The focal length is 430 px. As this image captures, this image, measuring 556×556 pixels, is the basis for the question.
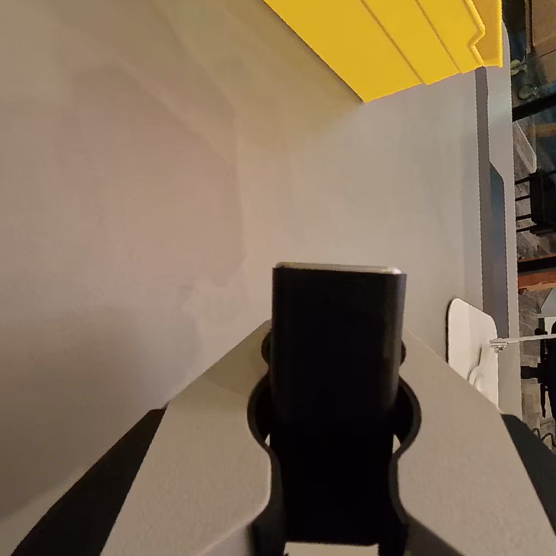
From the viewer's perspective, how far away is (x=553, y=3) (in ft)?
10.806

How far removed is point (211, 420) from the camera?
8.8 centimetres

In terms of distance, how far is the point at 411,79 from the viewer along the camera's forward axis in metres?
0.329

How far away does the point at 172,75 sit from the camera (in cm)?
23.6

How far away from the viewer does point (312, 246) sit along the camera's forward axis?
0.954ft

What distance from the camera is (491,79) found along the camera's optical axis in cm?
66.0

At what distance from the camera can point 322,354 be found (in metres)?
0.087

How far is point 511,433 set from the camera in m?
0.077

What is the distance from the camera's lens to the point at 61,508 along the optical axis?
0.070 meters

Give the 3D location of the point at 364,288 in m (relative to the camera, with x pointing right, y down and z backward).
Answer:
(0.018, 0.003, -0.086)

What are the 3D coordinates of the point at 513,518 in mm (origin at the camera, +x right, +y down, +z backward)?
(39, 40, -59)
